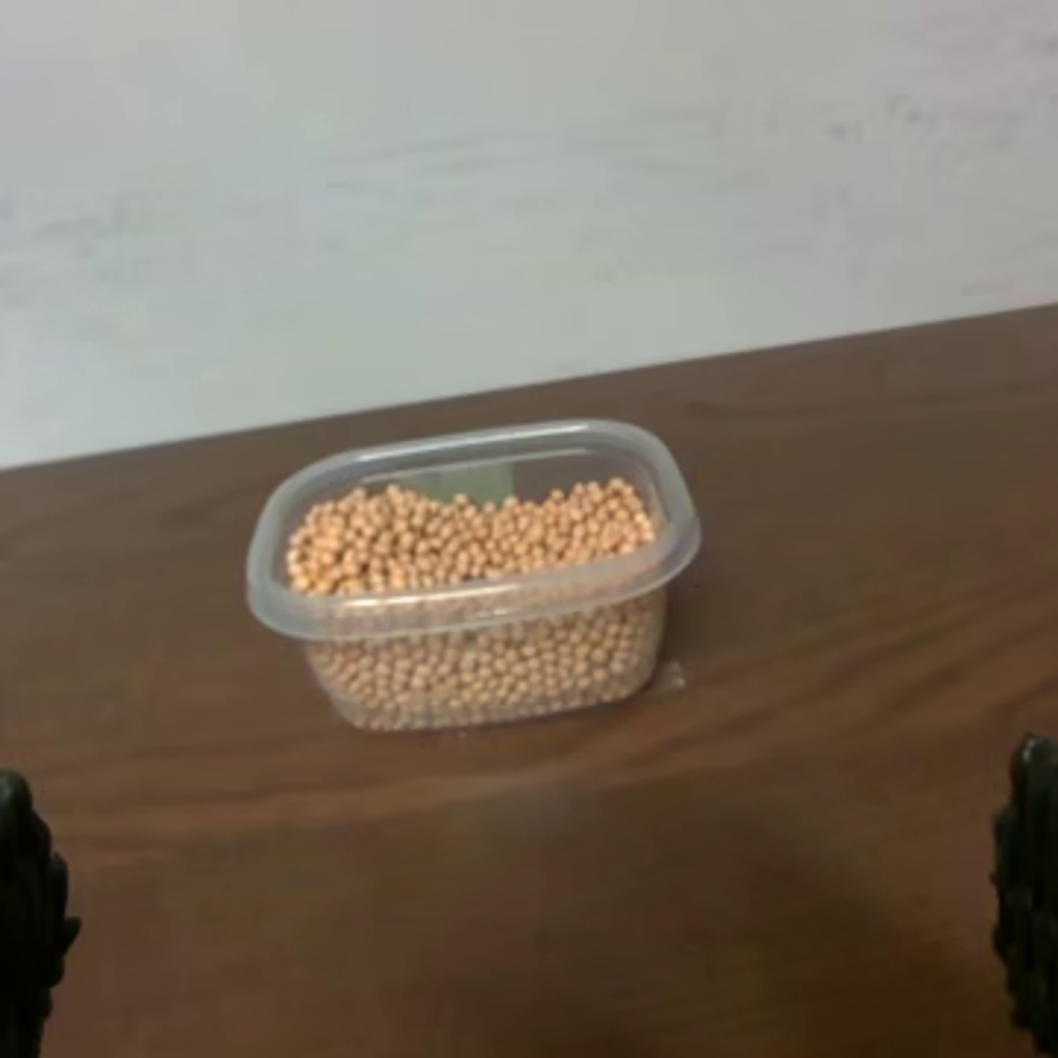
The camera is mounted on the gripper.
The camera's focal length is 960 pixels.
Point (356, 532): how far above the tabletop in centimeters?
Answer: about 6.4 centimetres
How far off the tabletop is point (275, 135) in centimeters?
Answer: about 17.4 centimetres
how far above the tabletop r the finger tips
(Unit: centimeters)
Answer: about 16.6 centimetres
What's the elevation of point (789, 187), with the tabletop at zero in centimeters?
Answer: about 10.1 centimetres
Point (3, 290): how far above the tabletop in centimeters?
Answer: about 11.4 centimetres
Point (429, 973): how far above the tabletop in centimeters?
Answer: about 0.0 centimetres
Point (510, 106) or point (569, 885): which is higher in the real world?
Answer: point (510, 106)
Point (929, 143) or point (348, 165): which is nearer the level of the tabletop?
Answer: point (929, 143)
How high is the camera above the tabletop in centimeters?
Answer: about 24.4 centimetres
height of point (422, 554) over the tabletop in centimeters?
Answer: about 5.8 centimetres
